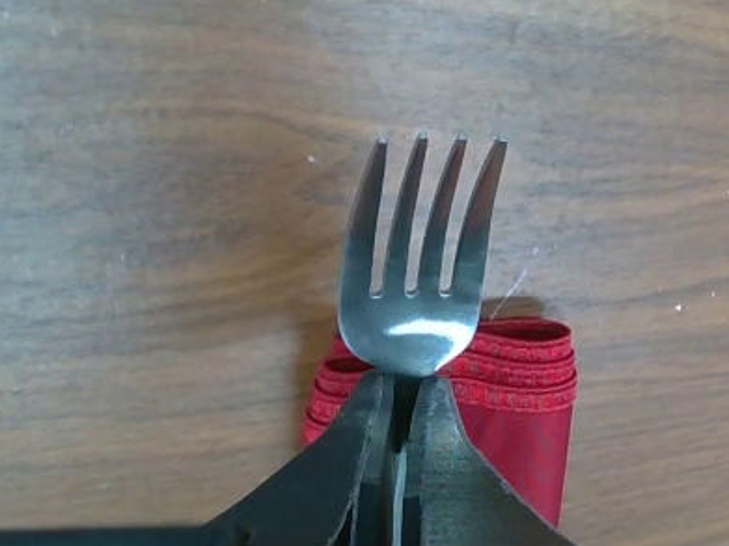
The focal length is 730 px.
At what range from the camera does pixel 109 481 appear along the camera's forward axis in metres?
0.201

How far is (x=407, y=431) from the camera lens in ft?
0.381

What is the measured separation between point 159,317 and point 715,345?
0.542 ft

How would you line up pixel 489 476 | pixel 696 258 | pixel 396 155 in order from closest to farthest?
1. pixel 489 476
2. pixel 396 155
3. pixel 696 258

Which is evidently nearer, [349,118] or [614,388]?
[349,118]

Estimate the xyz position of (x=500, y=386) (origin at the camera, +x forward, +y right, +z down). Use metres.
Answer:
(0.191, 0.036, 0.030)

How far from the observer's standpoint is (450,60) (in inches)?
7.05

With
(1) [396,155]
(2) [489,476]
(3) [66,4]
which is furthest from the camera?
(1) [396,155]

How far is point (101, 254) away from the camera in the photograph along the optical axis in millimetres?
182

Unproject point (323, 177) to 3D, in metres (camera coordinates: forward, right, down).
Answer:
(0.184, -0.010, -0.024)

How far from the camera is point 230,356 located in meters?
0.195

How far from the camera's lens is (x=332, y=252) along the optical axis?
190 millimetres

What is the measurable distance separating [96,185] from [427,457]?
11.5 cm

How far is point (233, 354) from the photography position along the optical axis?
7.69 inches

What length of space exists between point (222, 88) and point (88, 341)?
0.233 ft

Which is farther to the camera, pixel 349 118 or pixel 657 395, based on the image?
pixel 657 395

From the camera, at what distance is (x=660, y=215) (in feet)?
0.661

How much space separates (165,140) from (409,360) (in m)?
0.084

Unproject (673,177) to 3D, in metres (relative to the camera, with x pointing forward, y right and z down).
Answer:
(0.198, 0.088, -0.027)

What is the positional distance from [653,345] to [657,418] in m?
0.027

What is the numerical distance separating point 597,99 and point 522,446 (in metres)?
0.095

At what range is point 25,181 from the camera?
0.174m

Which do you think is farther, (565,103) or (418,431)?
(565,103)
